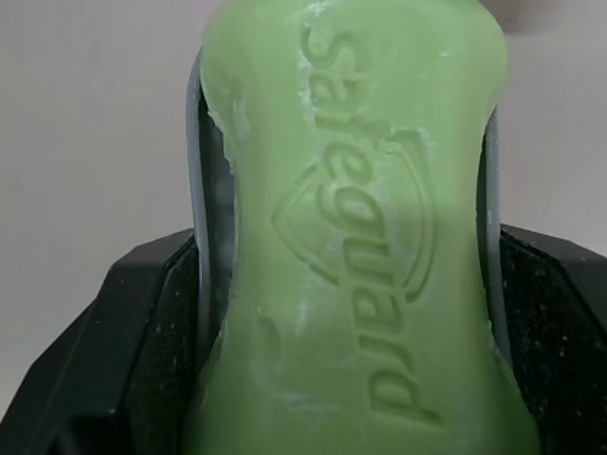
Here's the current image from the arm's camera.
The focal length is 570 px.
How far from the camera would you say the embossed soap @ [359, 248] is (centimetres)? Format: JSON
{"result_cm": 7.2}
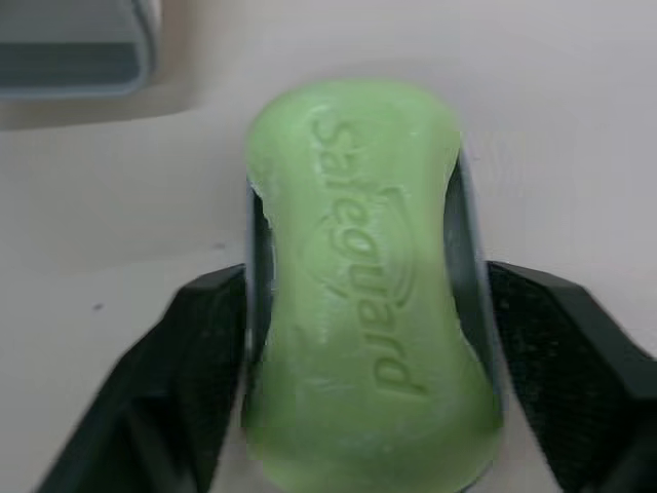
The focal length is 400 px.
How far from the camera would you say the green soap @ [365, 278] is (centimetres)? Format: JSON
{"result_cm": 7.5}
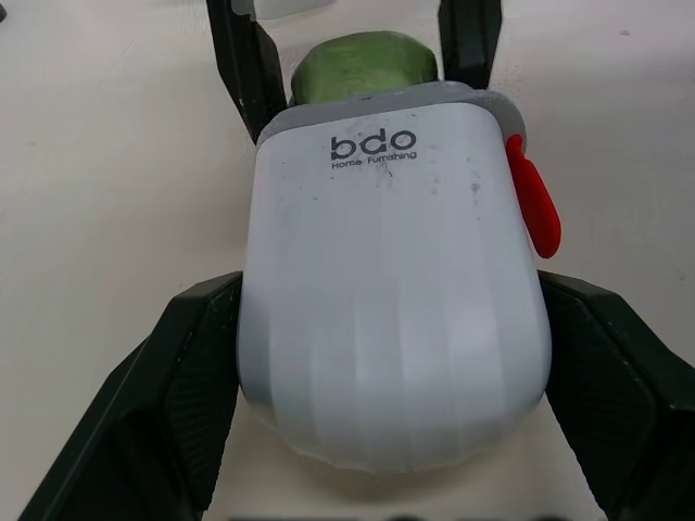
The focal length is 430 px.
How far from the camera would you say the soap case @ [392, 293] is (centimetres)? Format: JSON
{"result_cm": 7.5}
